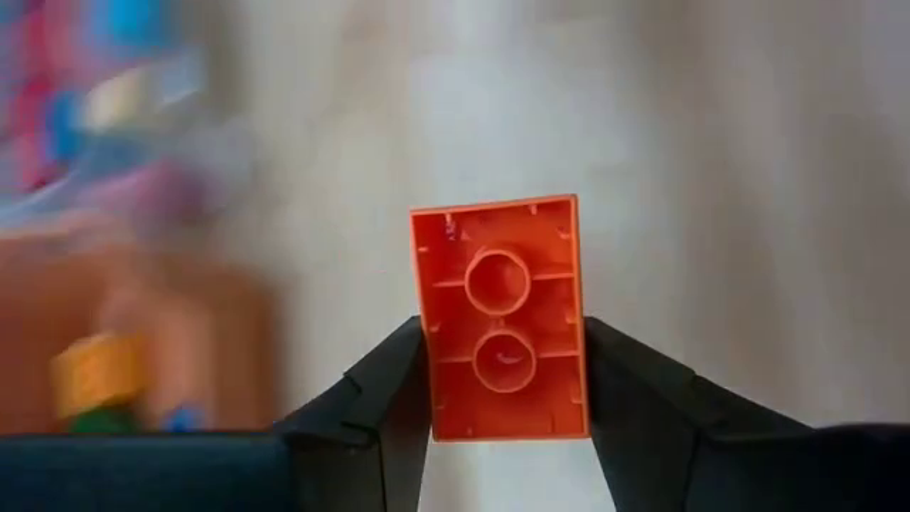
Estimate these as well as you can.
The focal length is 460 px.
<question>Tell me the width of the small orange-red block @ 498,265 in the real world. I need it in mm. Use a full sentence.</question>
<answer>The breadth of the small orange-red block @ 498,265 is about 32 mm.</answer>
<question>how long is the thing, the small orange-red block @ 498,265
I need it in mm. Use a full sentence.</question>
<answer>From one end to the other, the small orange-red block @ 498,265 is roughly 47 mm.</answer>
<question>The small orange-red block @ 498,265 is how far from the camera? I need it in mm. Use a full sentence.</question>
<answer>Looking through the camera, the small orange-red block @ 498,265 is about 92 mm away.</answer>
